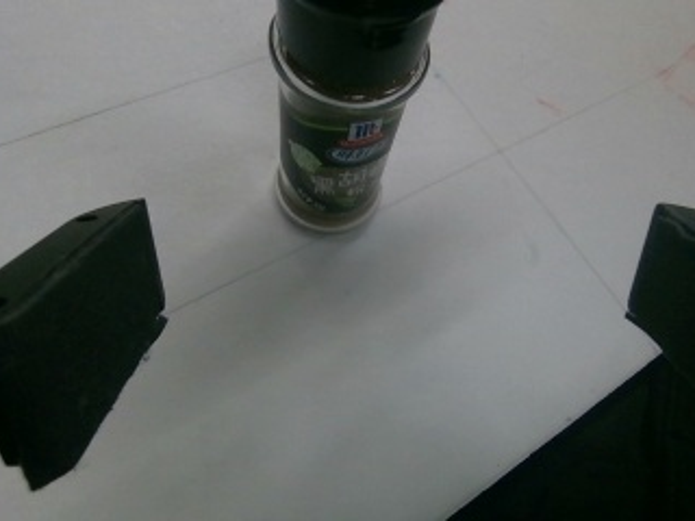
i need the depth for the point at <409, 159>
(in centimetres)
roughly 20.4 centimetres
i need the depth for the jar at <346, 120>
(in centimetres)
roughly 12.4 centimetres
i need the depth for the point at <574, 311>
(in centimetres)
roughly 18.5 centimetres
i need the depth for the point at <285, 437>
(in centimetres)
roughly 15.6 centimetres
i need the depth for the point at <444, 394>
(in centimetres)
roughly 16.7 centimetres
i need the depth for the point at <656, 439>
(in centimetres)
roughly 16.6 centimetres
